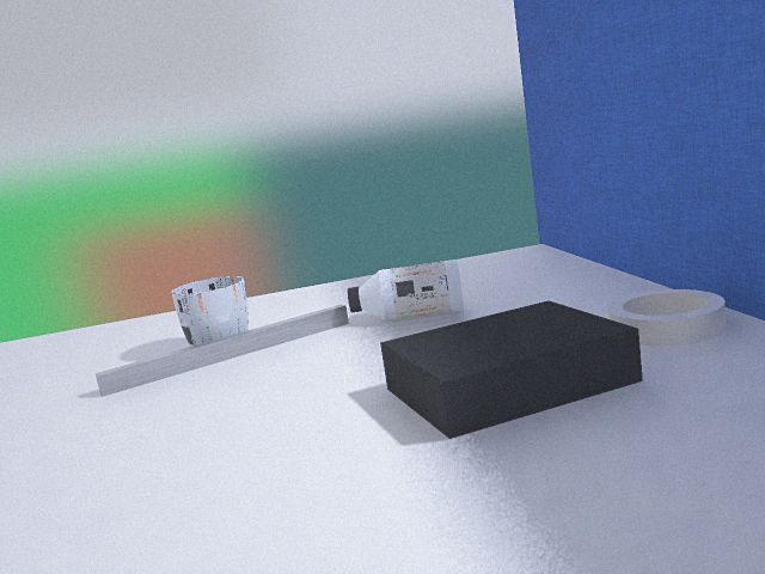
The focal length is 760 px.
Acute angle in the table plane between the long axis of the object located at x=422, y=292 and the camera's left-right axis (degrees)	2
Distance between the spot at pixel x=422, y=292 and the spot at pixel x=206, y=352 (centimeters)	25.0
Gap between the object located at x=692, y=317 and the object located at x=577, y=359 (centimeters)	5.0
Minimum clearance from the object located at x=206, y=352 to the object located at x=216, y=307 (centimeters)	1.0
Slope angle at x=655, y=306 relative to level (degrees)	90
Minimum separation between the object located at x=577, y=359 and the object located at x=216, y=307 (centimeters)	26.2
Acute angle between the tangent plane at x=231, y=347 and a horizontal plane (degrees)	90
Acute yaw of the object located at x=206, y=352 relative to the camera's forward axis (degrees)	61
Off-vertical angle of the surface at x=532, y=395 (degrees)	0
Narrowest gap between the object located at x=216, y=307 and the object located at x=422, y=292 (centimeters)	11.9
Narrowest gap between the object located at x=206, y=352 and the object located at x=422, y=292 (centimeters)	0.6
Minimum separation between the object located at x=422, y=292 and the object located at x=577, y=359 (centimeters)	16.4
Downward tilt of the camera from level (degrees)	12
